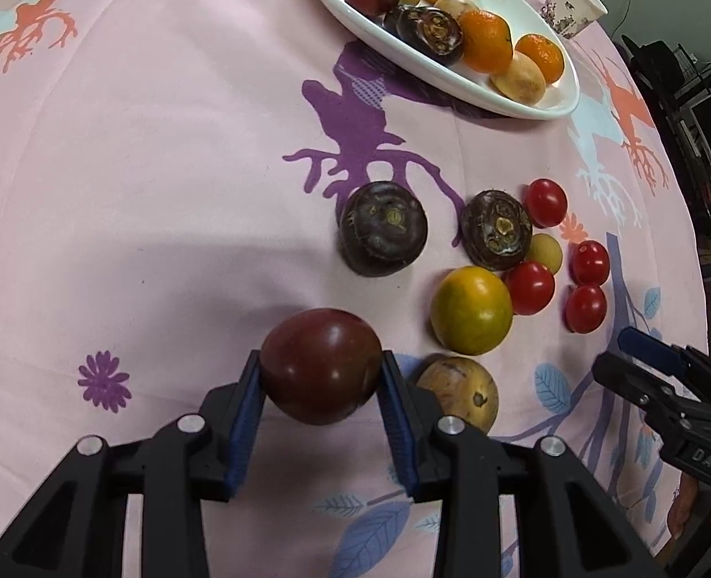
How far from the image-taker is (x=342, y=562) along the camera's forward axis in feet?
0.426

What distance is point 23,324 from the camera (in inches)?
4.12

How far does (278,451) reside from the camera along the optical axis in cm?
13.5

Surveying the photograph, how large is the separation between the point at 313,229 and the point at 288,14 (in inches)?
6.39

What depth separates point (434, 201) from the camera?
18.2 cm

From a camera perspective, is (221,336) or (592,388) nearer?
(221,336)

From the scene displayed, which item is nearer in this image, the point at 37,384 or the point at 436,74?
the point at 37,384

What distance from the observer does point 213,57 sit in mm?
158

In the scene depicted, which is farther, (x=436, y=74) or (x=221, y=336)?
(x=436, y=74)

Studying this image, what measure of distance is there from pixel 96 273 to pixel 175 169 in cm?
6.2

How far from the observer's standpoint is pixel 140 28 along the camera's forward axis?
0.475 ft

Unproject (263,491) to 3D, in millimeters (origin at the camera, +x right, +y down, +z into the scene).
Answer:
(-37, 88, 129)

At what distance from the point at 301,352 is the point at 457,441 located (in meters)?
0.052

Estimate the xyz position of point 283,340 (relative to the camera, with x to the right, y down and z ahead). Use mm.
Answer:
(-22, 16, 106)

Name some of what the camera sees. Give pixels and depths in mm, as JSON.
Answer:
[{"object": "pink printed tablecloth", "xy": [121, 193], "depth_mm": 132}, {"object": "yellow-green citrus fruit", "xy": [472, 309], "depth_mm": 142}, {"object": "small pale yellow-green round fruit", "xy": [544, 253], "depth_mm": 180}, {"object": "brown speckled round fruit", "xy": [459, 392], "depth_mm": 135}]

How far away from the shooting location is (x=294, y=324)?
0.361 ft

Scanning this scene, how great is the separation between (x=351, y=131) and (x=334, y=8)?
8.7cm

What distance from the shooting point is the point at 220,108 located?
0.154 meters
